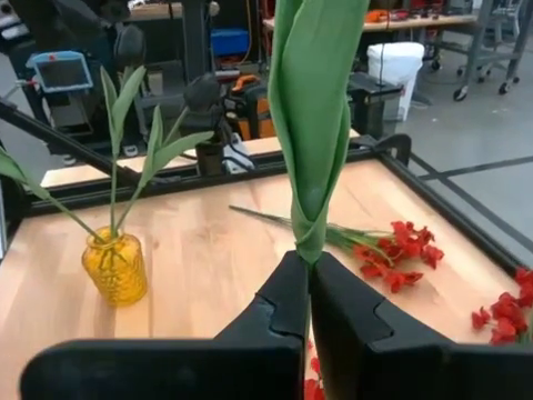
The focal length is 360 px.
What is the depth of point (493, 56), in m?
3.47
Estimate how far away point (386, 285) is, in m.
0.49
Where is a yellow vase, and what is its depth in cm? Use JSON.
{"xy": [113, 260], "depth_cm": 44.3}
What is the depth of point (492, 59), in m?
3.48
